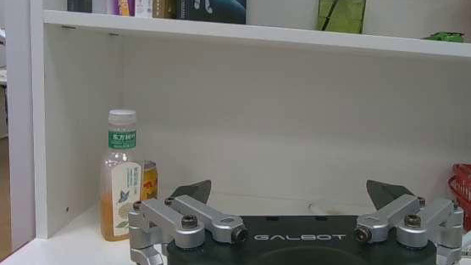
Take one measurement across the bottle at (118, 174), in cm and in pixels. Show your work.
Actual size ≈ 5.7 cm
Edges: (101, 174), (140, 175)
Apparent size = sqrt((140 - 101)^2 + (175 - 174)^2) = 39 px
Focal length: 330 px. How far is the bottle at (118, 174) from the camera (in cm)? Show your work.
Depth = focal length * actual size / apparent size = 330 * 5.7 / 39 = 48.2 cm
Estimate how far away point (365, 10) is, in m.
0.68
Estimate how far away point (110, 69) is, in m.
0.66
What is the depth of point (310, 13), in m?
0.68
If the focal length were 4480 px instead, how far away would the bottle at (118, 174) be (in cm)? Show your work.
Depth = focal length * actual size / apparent size = 4480 * 5.7 / 39 = 654.8 cm
